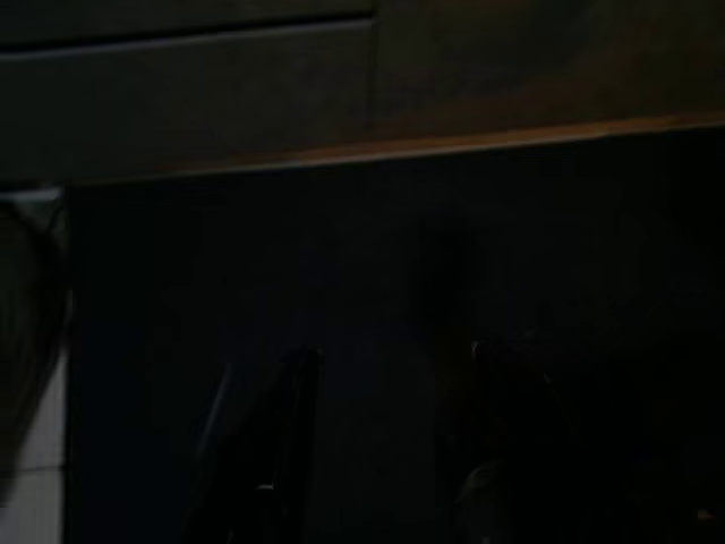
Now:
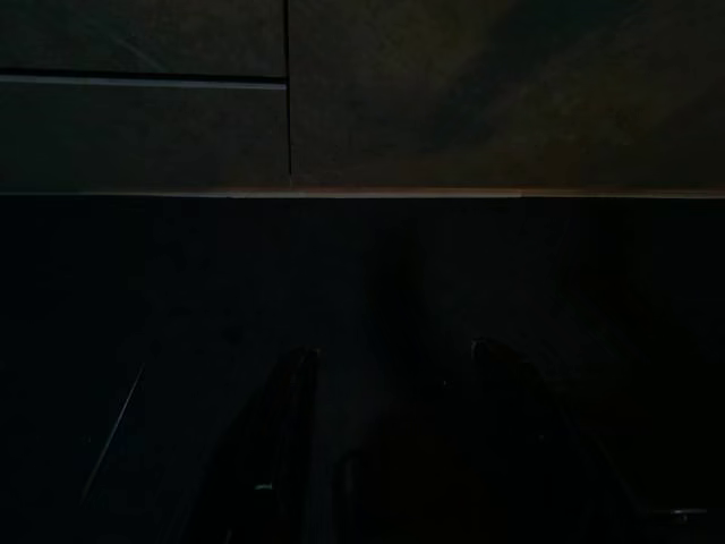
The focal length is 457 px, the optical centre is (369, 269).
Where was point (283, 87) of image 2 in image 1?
[369, 23]
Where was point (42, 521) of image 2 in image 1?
[168, 478]
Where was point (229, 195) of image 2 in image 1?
[306, 165]
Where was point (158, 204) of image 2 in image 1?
[240, 181]
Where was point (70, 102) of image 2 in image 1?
[175, 67]
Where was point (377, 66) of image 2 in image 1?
out of view
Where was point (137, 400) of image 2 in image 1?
[239, 366]
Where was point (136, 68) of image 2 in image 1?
[236, 19]
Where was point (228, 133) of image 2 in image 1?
[313, 85]
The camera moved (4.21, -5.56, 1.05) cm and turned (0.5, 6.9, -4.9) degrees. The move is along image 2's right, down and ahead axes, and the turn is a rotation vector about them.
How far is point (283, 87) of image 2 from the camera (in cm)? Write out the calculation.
Match in image 1: (369, 23)
Lens distortion: small
Corrected for the turn = (369, 23) rotated by (-0.5, -6.9, 4.9) degrees = (335, 26)
Disparity in y = 26 - 87 = -61 px
Pixels from centre = 26 - 269 = -243 px
Depth = (focal length * move down - pixels from centre * move ahead) / disparity = (457 * (-5.56) - (-243) * 1.05) / (-61) = (-2540.92 - (-255.15)) / (-61) = -2285.77 / (-61) = 37.5 cm
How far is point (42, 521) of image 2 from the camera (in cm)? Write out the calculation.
Match in image 1: (168, 478)
Lens distortion: small
Corrected for the turn = (168, 478) rotated by (-0.5, -6.9, 4.9) degrees = (78, 475)
Disparity in y = 475 - 521 = -46 px
Pixels from centre = 475 - 269 = 206 px
Depth = (focal length * move down - pixels from centre * move ahead) / disparity = (457 * (-5.56) - 206 * 1.05) / (-46) = (-2540.92 - 216.3) / (-46) = -2757.22 / (-46) = 59.9 cm
